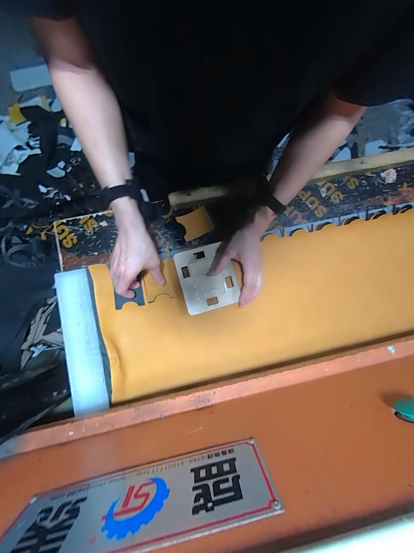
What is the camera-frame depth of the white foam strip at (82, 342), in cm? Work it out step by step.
Edges: (73, 270), (94, 412)
Real size across the line of sight ~ 32.4 cm
Size in the image = sqrt((94 - 73)**2 + (412 - 270)**2) = 144 px
Focal length ~ 220 px
Distance from the camera = focal length * real size / size in the image = 220 * 32.4 / 144 = 49.5 cm
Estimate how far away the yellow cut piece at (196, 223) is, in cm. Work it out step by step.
Edges: (184, 237), (213, 225)
Real size across the line of sight ~ 8.0 cm
Size in the image = sqrt((213 - 184)**2 + (237 - 225)**2) = 31 px
Distance from the camera = focal length * real size / size in the image = 220 * 8.0 / 31 = 56.8 cm
